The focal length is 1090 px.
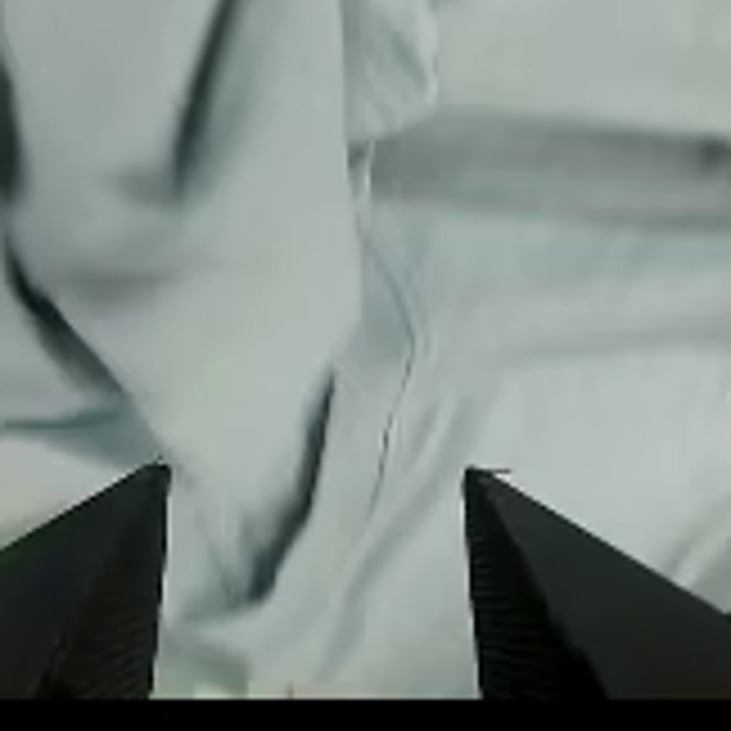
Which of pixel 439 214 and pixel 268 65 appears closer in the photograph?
pixel 268 65

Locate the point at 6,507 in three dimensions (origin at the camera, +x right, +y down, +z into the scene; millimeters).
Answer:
(-90, 36, 272)

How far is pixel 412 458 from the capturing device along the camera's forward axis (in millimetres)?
326

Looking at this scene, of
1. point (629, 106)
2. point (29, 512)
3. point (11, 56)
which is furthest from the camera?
point (629, 106)

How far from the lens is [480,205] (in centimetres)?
30.9

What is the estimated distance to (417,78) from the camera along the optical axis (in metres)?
0.288

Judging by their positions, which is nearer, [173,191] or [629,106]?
[173,191]

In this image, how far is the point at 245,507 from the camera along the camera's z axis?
0.304m

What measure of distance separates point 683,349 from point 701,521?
0.232 ft

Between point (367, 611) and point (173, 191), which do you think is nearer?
point (173, 191)

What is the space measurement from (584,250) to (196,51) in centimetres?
13.6

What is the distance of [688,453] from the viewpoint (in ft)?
1.253

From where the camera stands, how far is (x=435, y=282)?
31.0cm

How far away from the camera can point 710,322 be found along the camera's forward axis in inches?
14.43

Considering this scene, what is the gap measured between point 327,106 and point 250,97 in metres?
0.021

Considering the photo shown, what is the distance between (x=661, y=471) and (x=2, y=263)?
0.766ft

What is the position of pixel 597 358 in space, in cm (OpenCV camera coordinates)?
(7.4, -0.2, 34.8)

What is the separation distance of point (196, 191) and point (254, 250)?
0.022m

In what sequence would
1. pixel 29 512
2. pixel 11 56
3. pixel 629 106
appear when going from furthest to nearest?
pixel 629 106
pixel 29 512
pixel 11 56

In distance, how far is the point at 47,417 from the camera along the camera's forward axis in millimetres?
269

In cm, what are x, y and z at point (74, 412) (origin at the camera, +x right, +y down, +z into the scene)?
(-7.3, 1.2, 27.2)

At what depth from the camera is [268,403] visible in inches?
11.68

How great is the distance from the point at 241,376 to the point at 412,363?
54 millimetres
